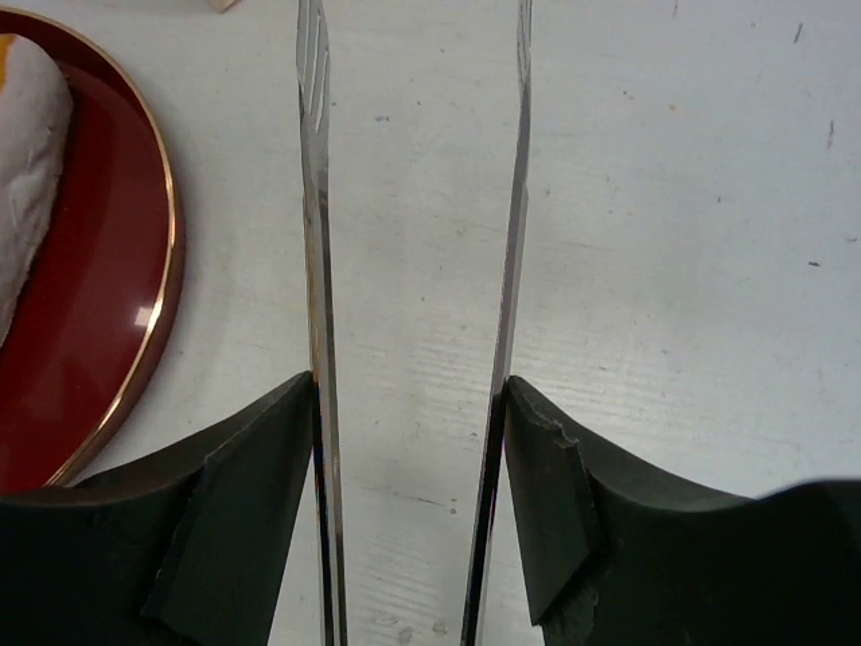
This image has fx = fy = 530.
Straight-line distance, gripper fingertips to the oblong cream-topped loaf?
264 millimeters
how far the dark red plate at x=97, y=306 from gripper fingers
204 millimeters
